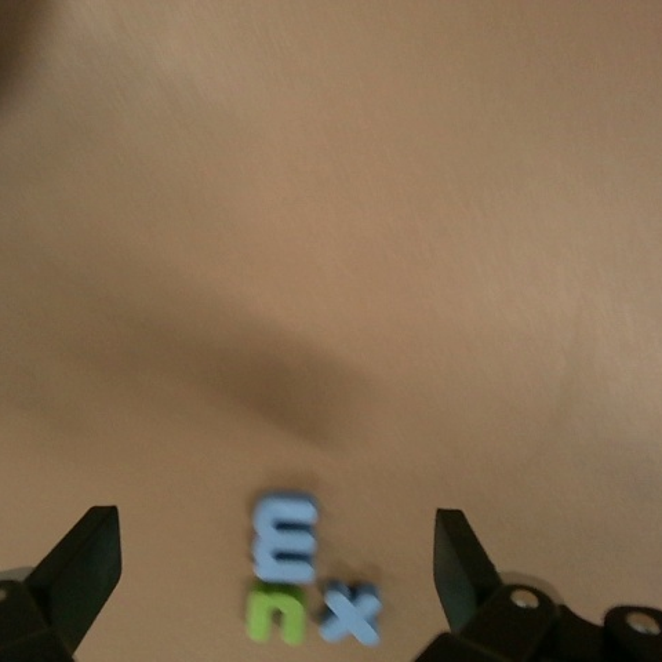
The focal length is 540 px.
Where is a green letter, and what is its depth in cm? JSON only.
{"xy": [268, 599], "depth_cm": 21.7}
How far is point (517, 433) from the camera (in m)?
0.207
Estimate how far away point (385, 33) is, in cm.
17.5
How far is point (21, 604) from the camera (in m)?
0.102
